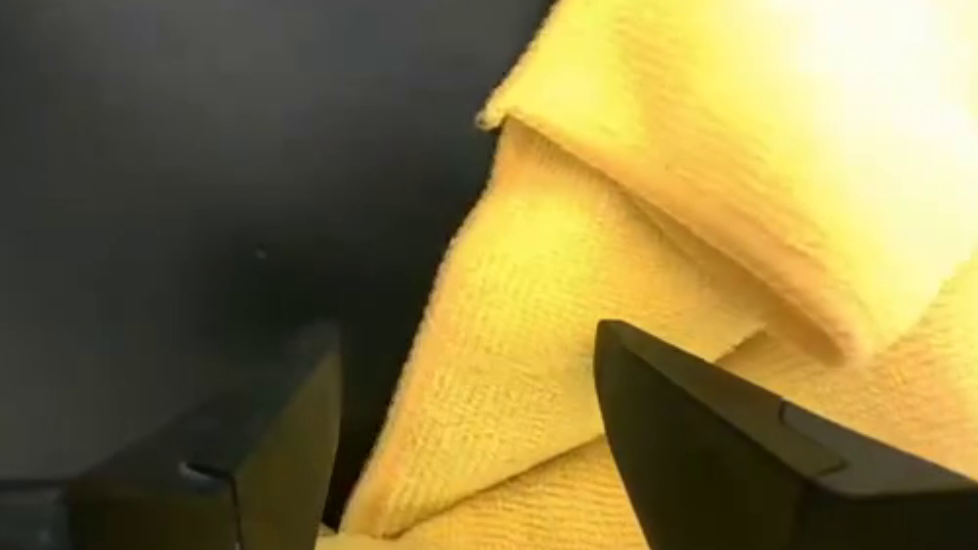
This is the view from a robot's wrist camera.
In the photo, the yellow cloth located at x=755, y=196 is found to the right of the gripper.
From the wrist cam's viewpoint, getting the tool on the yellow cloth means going up.
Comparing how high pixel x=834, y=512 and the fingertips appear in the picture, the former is lower.
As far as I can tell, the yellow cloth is 4.4 in from the camera.
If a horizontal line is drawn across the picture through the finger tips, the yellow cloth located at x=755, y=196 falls above it.
